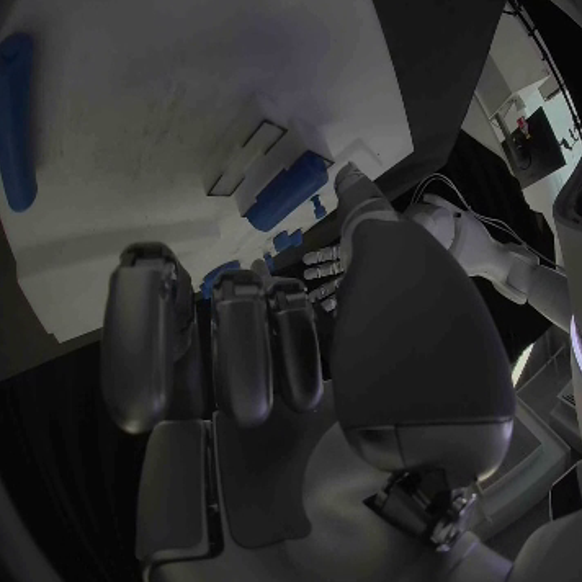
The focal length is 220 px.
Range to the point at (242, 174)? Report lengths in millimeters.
121 mm
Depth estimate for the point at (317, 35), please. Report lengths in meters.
0.068 m
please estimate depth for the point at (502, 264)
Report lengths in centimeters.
37.2 cm
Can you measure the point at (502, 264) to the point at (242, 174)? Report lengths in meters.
0.593 m
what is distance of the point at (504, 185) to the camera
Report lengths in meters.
0.871 m
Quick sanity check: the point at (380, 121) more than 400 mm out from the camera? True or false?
False
